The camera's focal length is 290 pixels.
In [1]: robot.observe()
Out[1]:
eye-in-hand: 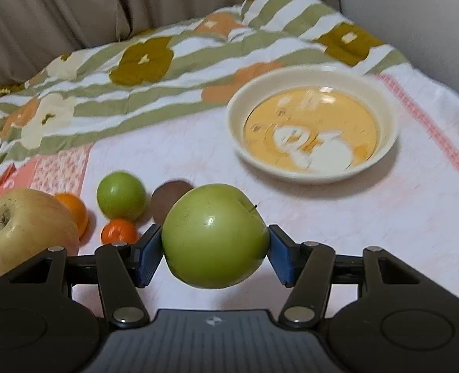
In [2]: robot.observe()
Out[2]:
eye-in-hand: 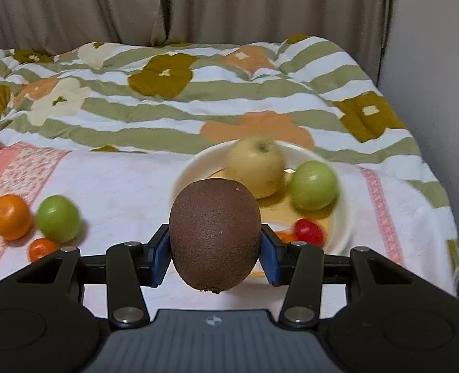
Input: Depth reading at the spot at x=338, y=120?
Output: Close to 29.3 inches.
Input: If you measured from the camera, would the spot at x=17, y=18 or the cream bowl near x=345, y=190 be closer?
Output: The cream bowl near x=345, y=190 is closer.
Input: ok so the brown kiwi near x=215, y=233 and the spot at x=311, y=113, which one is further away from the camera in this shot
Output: It's the spot at x=311, y=113.
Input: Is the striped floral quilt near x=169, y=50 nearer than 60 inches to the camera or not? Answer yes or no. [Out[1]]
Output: Yes
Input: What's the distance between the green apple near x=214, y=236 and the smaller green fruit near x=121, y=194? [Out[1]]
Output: Around 7.2 inches.
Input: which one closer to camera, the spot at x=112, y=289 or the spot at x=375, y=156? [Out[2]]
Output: The spot at x=112, y=289, by the look of it.
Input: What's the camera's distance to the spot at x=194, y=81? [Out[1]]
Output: Somewhere near 31.0 inches.
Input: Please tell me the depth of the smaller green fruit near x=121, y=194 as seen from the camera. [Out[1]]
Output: I'd estimate 10.6 inches.
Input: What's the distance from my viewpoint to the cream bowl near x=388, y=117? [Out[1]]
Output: 11.3 inches.
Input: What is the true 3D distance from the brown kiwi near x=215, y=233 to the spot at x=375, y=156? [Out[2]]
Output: 24.7 inches or so.
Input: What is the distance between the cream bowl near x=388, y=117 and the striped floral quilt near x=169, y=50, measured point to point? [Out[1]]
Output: approx 30.3 inches
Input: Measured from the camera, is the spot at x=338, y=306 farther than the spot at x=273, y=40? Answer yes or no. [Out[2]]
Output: No
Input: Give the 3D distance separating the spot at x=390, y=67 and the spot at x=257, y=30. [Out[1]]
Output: About 19.7 inches, straight-line.
